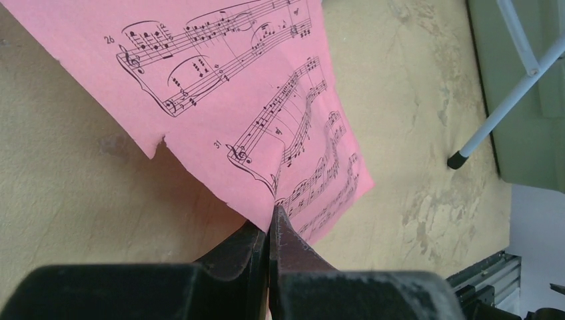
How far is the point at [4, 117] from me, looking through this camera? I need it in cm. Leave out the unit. 14
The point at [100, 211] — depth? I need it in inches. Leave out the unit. 6
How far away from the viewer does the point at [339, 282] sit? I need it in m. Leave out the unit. 0.03
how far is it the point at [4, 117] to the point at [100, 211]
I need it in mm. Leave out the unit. 63
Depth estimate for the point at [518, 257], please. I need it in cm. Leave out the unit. 67
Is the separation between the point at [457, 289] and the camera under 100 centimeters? Yes
